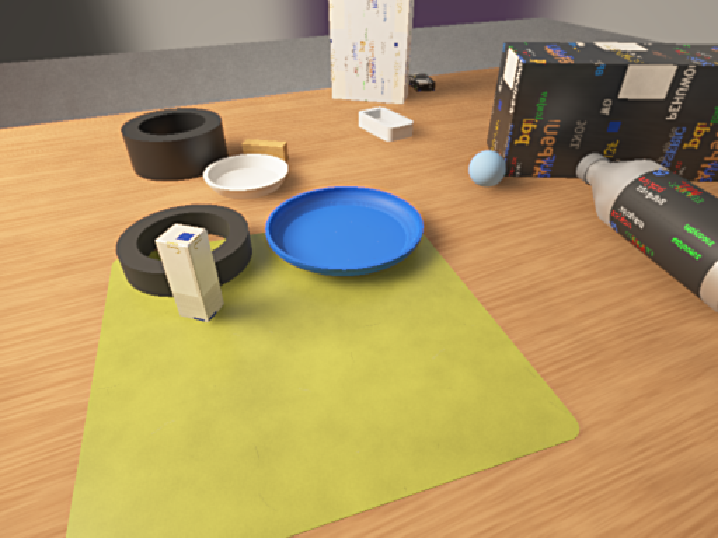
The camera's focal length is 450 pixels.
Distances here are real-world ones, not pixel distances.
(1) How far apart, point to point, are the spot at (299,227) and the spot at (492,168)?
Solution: Roughly 21.6 cm.
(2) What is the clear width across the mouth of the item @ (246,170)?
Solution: Roughly 8.5 cm.
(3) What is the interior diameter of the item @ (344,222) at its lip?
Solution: Roughly 13.6 cm.
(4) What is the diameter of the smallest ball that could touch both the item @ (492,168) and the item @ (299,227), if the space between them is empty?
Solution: Roughly 10.1 cm.
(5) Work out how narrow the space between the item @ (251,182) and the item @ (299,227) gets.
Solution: Roughly 4.6 cm.
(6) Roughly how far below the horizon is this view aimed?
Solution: Roughly 37 degrees.
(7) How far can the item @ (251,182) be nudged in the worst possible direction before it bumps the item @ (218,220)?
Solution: Roughly 4.8 cm.
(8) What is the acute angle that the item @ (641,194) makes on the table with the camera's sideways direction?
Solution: Roughly 78 degrees.
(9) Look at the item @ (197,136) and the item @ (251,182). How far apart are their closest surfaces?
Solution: Roughly 1.0 cm.
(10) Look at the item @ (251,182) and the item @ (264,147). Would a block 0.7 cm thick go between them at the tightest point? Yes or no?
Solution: Yes.
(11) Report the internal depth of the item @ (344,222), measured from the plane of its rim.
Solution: Roughly 1.4 cm.
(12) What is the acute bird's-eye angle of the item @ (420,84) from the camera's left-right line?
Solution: Roughly 79 degrees.
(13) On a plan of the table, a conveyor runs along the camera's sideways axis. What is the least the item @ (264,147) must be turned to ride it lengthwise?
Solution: Roughly 11 degrees.
